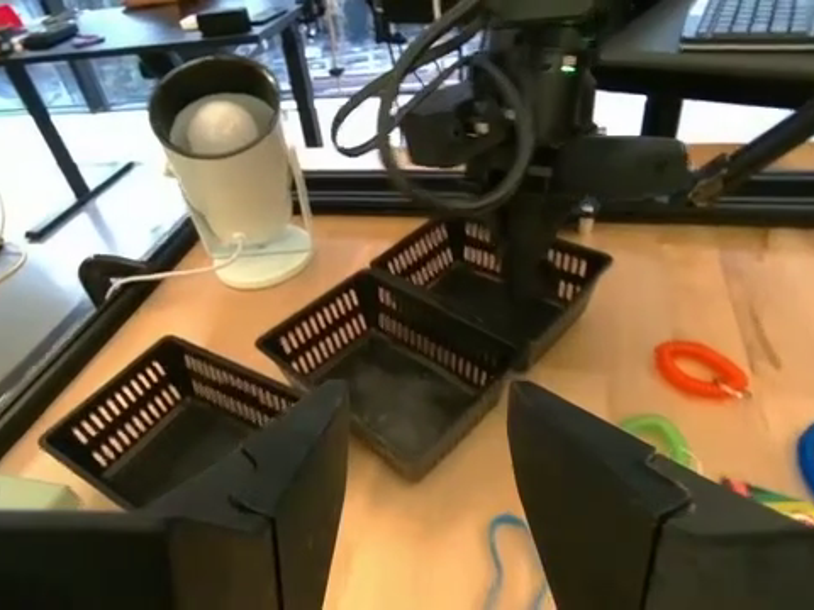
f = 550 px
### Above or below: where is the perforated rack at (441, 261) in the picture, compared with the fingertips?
In the picture, the perforated rack at (441, 261) is above the fingertips.

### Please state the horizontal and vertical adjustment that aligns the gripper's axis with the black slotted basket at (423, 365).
To line the gripper up with the black slotted basket at (423, 365) in its own frame, it should move 2.5 centimeters right and 12.9 centimeters down.

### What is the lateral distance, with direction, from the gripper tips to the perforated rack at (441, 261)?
For the perforated rack at (441, 261): 4.8 centimeters right.

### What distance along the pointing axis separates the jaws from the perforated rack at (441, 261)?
About 39.0 centimeters along the axis.

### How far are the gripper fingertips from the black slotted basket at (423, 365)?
The fingertips are 31.7 centimeters from the black slotted basket at (423, 365).

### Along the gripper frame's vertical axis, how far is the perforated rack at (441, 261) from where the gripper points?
In gripper coordinates, the vertical correction needed to align with the perforated rack at (441, 261) is 7.4 centimeters down.

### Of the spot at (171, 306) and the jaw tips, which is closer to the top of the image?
The spot at (171, 306) is closer to the top edge than the jaw tips.

